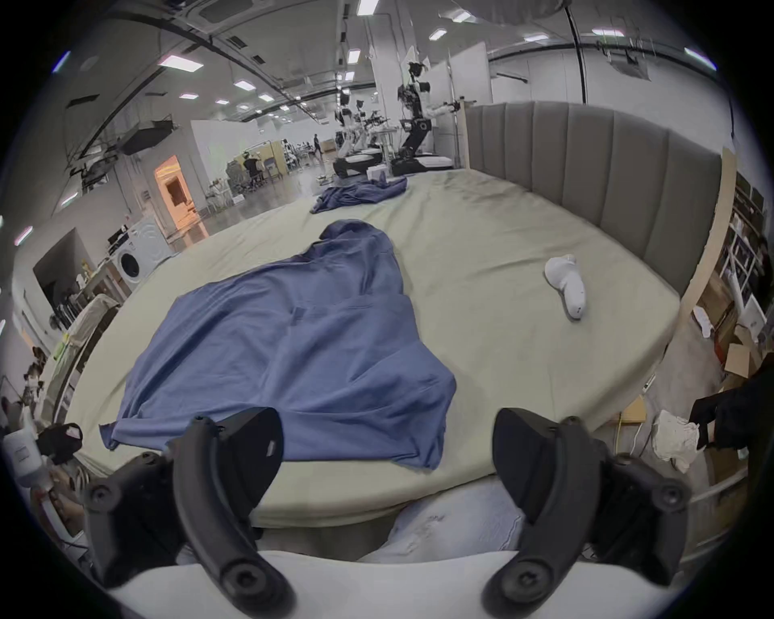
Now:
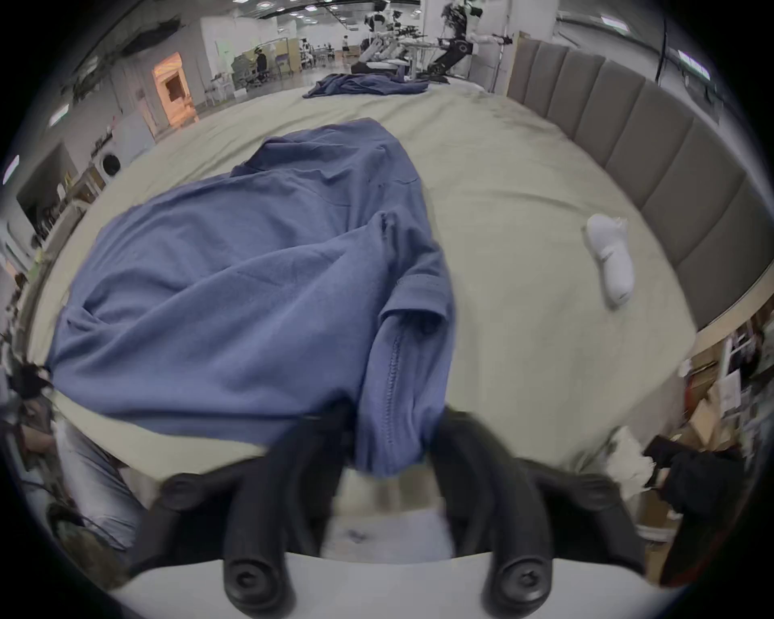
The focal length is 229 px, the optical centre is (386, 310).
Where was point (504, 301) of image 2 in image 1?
[491, 344]
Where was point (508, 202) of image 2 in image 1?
[484, 278]
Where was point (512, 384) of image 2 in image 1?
[507, 388]
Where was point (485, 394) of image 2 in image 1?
[491, 397]
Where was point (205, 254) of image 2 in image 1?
[294, 351]
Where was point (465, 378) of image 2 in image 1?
[477, 391]
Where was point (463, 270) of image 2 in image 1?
[462, 333]
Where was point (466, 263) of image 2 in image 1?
[463, 328]
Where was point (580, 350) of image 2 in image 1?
[552, 357]
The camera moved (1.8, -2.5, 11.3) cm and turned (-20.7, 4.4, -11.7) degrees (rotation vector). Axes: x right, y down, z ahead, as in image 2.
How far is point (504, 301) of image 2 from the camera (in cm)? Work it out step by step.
In image 1: (491, 344)
Lens distortion: too large to triangulate
Depth by eye ≈ 15.7 cm
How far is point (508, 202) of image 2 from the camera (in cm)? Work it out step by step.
In image 1: (484, 278)
Lens distortion: too large to triangulate
Depth by eye ≈ 21.4 cm
